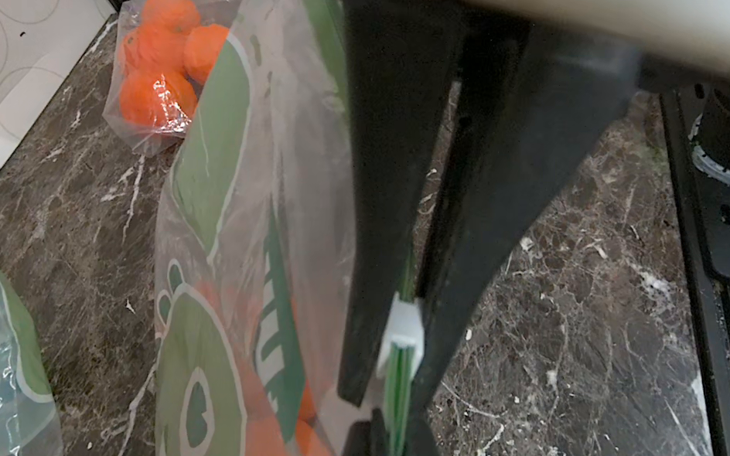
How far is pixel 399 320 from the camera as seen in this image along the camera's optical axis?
108mm

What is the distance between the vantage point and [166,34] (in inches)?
22.19

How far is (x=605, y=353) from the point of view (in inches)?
13.69

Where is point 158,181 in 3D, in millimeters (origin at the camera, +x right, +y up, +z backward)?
(-211, 48, -543)

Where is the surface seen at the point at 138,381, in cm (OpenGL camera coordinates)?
(-17.6, -10.9, -43.8)

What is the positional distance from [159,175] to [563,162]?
52.2 centimetres

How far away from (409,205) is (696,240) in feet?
1.139

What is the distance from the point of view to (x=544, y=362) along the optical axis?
0.356 m

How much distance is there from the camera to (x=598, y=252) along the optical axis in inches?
14.93

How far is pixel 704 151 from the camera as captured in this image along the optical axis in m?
0.370

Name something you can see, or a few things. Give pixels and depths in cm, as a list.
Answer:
- slider (404, 328): 10.7 cm

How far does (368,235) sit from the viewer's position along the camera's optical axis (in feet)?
0.329

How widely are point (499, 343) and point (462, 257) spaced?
28.9cm

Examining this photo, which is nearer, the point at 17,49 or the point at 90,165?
the point at 90,165

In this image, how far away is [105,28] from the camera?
28.84 inches

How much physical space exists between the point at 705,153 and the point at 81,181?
1.950 feet

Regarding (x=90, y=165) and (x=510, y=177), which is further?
(x=90, y=165)

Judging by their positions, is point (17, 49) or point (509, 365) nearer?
point (509, 365)
